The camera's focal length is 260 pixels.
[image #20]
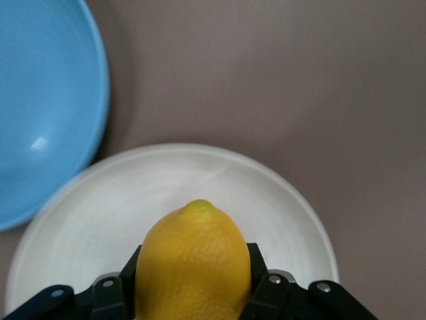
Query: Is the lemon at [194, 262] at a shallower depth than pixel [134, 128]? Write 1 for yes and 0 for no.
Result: 1
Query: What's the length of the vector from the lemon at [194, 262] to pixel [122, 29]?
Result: 174 mm
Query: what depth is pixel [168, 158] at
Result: 187 mm
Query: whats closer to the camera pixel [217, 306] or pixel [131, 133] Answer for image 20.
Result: pixel [217, 306]
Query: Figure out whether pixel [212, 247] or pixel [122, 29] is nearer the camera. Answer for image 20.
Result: pixel [212, 247]
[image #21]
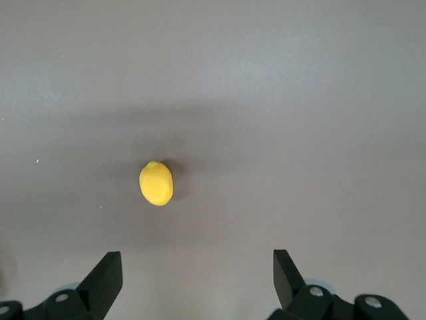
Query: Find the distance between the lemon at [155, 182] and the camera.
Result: 484 mm
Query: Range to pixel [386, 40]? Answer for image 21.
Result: 463 mm
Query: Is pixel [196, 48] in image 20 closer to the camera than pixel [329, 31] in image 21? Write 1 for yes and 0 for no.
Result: 1
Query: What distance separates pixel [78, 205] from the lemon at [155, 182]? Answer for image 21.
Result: 212 mm
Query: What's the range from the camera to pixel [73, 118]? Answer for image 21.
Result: 510 mm
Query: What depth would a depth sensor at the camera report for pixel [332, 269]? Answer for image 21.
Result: 595 mm
